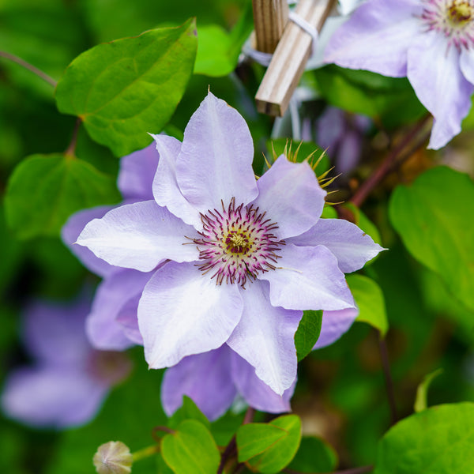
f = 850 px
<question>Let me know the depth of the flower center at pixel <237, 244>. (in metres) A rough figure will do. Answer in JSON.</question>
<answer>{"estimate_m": 0.36}</answer>
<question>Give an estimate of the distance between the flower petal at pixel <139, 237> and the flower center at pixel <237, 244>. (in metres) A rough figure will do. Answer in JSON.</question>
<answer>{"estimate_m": 0.04}</answer>
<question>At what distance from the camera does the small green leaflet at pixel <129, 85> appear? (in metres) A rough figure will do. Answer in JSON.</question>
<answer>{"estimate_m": 0.38}</answer>
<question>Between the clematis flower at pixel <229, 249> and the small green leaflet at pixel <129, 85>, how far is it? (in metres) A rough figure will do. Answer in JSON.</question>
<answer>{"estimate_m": 0.09}</answer>
